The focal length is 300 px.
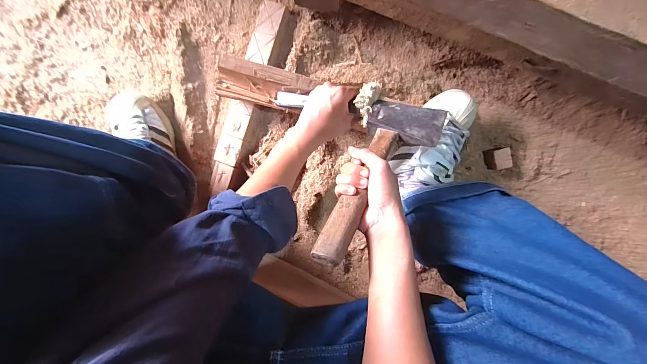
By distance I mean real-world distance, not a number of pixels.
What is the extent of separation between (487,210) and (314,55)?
1.399 feet

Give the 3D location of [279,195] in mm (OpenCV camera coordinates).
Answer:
(-52, 16, 356)

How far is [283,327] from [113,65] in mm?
664

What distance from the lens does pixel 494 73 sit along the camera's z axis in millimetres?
599

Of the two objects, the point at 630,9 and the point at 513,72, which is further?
the point at 513,72

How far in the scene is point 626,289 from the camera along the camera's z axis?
305 millimetres

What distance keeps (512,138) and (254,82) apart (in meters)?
0.52

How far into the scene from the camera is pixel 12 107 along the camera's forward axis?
0.67m

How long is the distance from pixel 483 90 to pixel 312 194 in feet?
1.32

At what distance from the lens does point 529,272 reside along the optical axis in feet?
1.12

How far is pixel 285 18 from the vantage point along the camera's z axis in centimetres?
59.6

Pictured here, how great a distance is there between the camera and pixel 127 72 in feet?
2.16

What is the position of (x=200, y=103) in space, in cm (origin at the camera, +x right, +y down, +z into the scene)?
(-26.5, -16.9, 64.6)

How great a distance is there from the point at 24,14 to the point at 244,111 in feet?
1.78

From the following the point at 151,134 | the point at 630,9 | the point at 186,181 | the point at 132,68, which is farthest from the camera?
the point at 132,68

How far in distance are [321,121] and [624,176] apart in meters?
0.62

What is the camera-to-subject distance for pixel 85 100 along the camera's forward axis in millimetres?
663

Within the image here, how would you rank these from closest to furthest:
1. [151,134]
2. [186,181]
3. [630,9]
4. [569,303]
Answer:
[569,303] < [630,9] < [186,181] < [151,134]

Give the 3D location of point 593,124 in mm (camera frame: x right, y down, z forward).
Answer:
(534, -113, 594)

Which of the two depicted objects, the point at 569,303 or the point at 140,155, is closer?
the point at 569,303

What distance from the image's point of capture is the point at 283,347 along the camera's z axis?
0.34 meters

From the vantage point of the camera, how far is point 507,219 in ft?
1.43

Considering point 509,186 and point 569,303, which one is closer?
point 569,303
